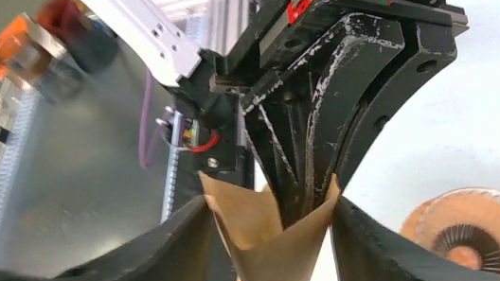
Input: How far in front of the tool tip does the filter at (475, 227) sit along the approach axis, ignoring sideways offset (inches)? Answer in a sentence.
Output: Looking down the gripper's axis, the fingertips are behind the filter at (475, 227) by 3.2 in.
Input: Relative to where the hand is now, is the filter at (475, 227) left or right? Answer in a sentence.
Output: Compared with the jaws, the filter at (475, 227) is off to the right.
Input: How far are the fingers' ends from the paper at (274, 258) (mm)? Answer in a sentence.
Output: The paper at (274, 258) lies roughly 25 mm from the fingertips.
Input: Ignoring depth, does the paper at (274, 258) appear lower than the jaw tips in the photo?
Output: Yes.
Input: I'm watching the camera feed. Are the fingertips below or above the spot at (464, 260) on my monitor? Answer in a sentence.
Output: In the image, the fingertips are above the spot at (464, 260).
